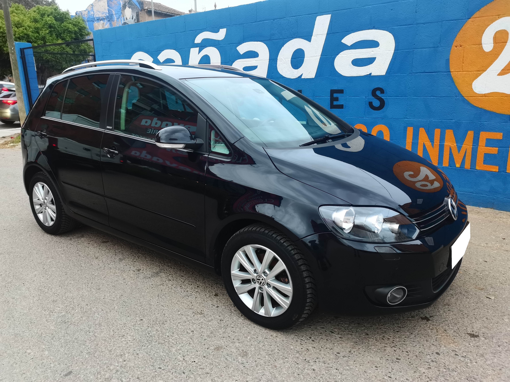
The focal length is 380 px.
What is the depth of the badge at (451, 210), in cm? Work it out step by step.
Endpoints: (445, 197), (456, 219)
Physical span ≈ 15.1 cm
Span in pixels = √((456 - 445)² + (219 - 197)²) = 25 px
Depth = focal length × physical span / span in pixels = 380 × 15.1 / 25 = 229.5 cm
